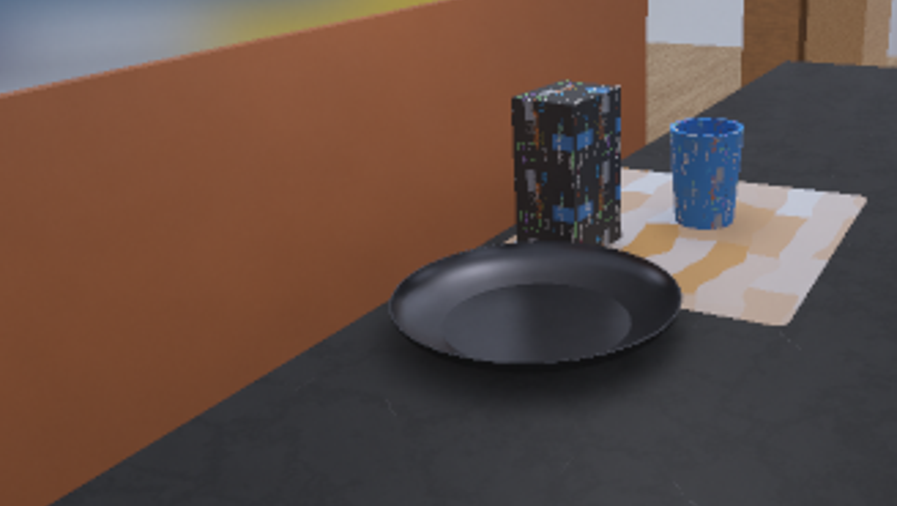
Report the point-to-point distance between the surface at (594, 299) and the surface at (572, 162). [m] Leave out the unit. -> 0.141
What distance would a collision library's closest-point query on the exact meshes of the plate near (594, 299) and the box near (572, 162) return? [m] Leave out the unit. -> 0.009
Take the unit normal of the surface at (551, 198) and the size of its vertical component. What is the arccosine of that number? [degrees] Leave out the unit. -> 90
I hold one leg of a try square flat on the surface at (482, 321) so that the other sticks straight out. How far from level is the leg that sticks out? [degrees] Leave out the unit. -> 90
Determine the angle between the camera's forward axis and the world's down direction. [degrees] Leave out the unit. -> 69
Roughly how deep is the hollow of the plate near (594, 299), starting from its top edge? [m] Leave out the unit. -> 0.027
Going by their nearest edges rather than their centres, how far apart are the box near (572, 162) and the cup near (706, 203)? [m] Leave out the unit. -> 0.072
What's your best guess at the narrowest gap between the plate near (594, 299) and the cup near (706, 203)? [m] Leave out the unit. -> 0.160
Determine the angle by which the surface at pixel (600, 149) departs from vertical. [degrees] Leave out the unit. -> 0
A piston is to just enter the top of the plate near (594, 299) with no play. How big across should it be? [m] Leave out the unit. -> 0.255
